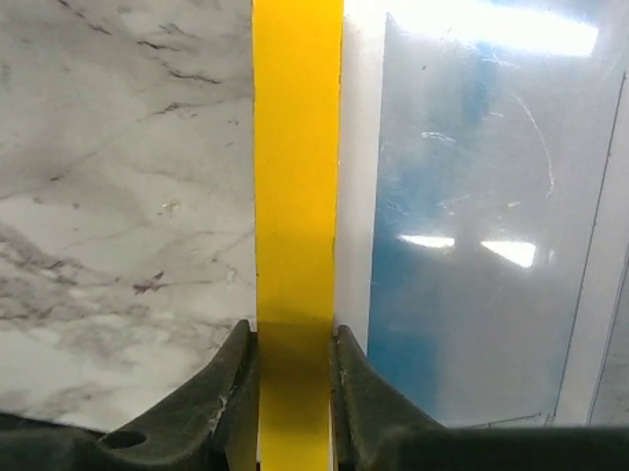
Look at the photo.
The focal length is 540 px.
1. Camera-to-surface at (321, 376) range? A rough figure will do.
142 millimetres
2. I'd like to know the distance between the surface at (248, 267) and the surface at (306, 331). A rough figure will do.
73 millimetres
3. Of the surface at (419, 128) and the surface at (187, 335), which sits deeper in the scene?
the surface at (187, 335)
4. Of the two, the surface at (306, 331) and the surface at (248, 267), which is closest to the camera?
the surface at (306, 331)
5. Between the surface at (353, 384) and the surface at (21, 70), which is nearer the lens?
the surface at (353, 384)
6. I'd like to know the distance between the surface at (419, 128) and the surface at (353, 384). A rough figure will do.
113 millimetres
